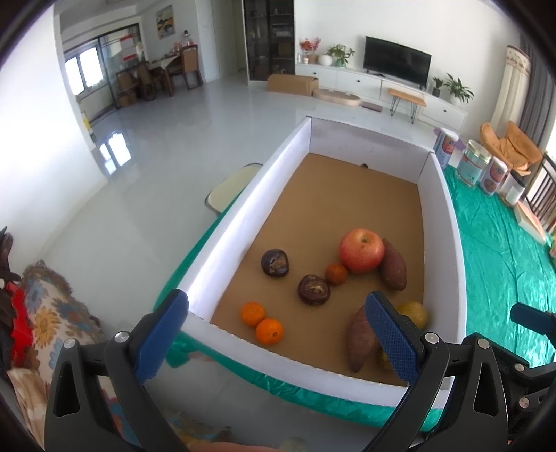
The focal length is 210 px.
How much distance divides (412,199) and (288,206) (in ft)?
0.913

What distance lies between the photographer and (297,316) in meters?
0.265

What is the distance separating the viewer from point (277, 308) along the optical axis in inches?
10.75

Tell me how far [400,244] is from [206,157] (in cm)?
152.4

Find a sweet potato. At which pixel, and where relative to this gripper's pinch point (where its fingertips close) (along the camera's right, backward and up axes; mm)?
(394,268), offset (169, -135, -20)

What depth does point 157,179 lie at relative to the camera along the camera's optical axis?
4.554 ft

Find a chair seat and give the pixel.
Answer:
[229, 185]

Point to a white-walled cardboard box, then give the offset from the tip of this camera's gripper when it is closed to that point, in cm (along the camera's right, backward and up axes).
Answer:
[221, 240], offset (-5.9, -10.2, 2.3)

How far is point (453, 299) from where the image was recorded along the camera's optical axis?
0.180 meters

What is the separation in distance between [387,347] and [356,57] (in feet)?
10.272

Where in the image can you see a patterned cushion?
(49, 320)

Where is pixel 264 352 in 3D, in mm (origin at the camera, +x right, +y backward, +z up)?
(-9, -153, -98)

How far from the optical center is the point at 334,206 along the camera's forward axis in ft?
1.270

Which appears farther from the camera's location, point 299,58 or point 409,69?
point 299,58

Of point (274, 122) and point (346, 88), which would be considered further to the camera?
point (346, 88)

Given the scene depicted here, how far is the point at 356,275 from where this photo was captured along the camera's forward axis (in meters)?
0.298

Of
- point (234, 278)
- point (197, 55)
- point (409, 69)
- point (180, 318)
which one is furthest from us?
point (197, 55)

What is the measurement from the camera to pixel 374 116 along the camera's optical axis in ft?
6.405

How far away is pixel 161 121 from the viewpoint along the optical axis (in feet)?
7.088

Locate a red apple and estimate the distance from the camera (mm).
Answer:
[362,251], 268 mm

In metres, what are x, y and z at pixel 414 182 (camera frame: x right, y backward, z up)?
(0.334, -0.428, 0.115)

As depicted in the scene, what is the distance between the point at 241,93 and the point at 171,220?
7.740ft
